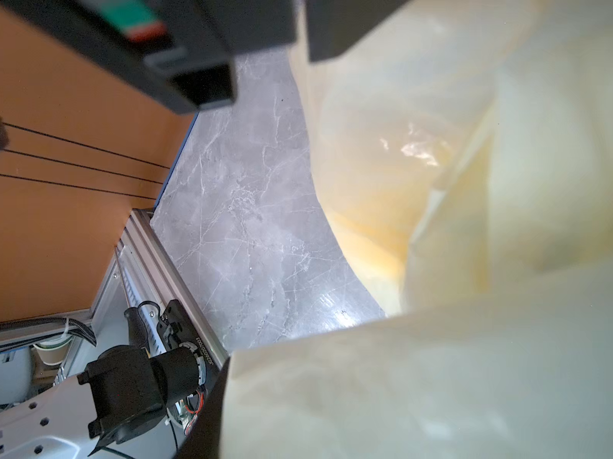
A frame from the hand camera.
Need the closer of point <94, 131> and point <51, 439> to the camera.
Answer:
point <51, 439>
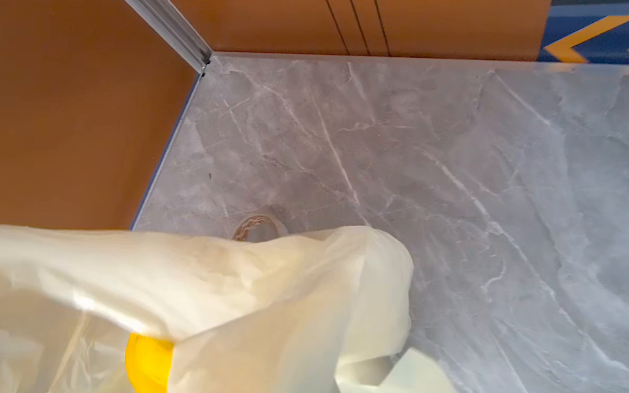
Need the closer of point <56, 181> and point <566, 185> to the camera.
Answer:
point <566, 185>
